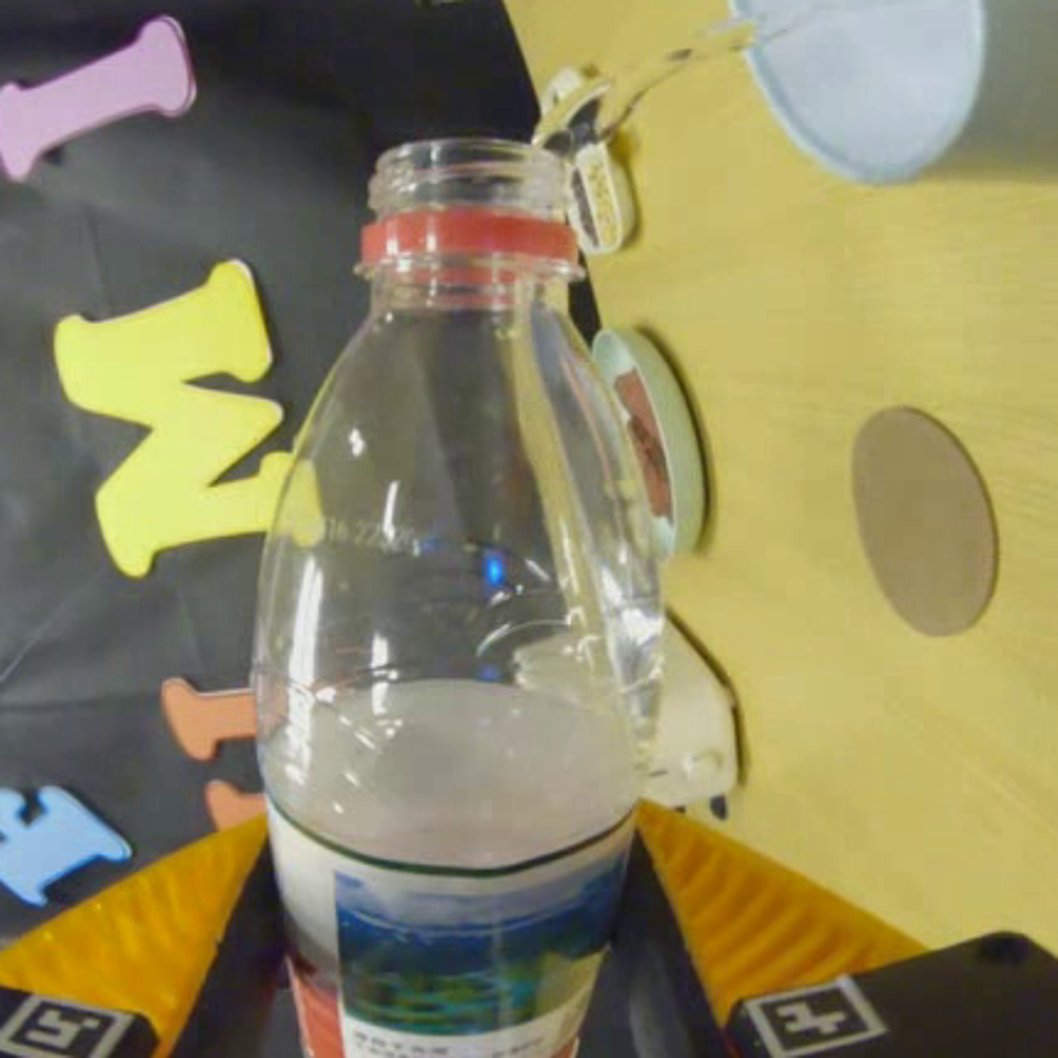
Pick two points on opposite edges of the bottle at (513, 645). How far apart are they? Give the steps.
Actual span ≈ 5.3 cm
Edges: (259, 626), (659, 656)
Span in the image = sqrt((659 - 259)^2 + (656 - 626)^2) = 401 px
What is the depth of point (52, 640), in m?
1.006
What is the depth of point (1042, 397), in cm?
18.7
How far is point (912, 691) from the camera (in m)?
0.294
